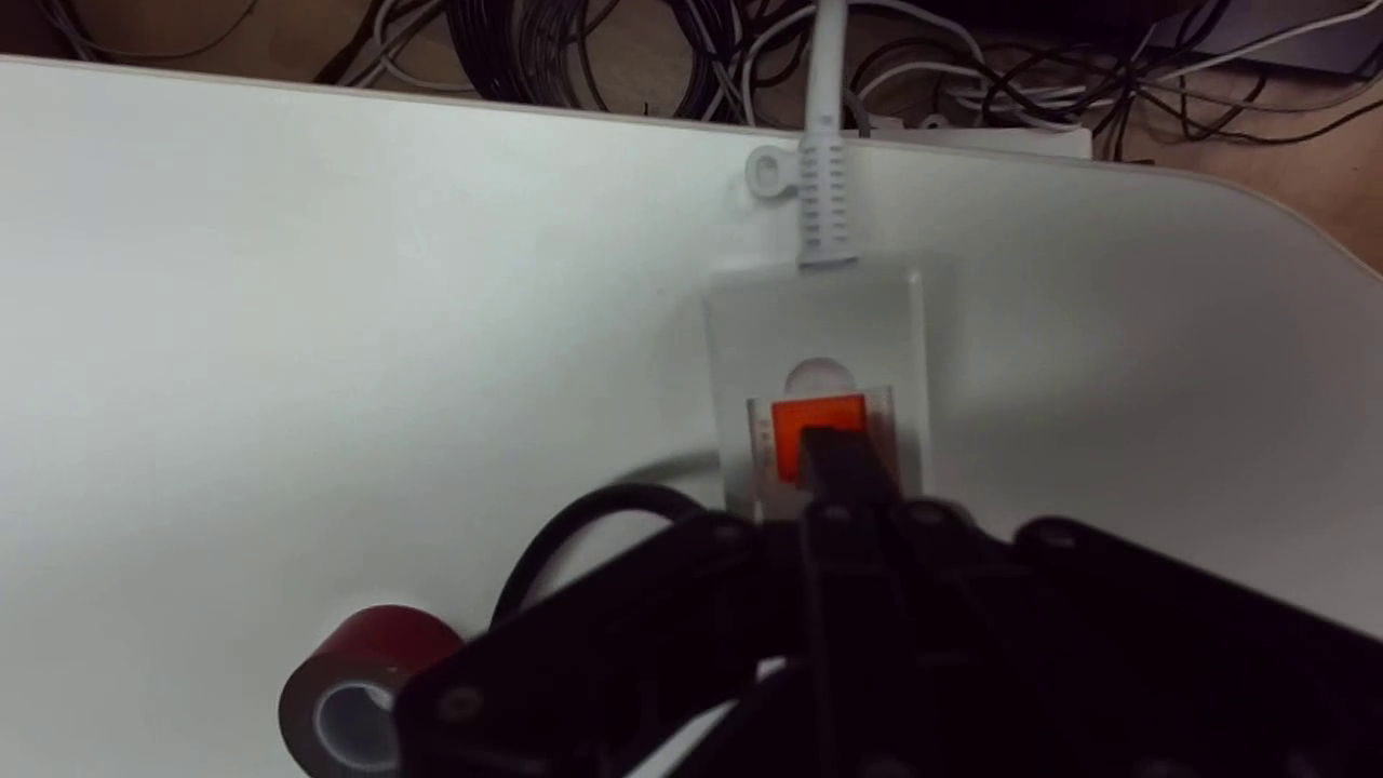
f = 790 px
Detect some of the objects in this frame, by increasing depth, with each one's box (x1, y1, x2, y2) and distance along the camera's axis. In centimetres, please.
- white cable: [797, 0, 858, 268], 19.0 cm
- black cable: [492, 484, 704, 627], 21.9 cm
- white power strip: [870, 126, 1093, 160], 83.1 cm

